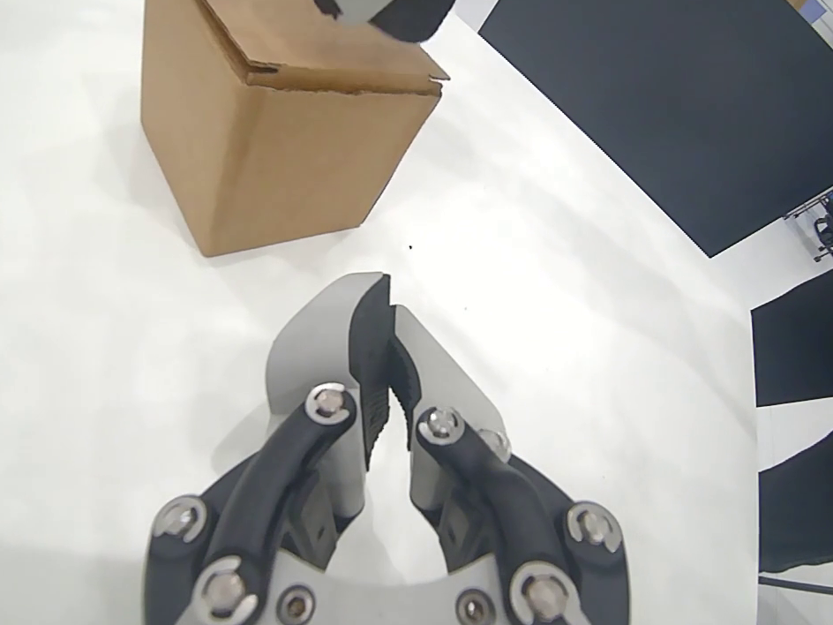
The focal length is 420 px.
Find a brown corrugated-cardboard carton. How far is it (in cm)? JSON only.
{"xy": [279, 118], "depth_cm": 12.5}
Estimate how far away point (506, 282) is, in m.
0.25
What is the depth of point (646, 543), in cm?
20.3
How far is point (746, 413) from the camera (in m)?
0.31
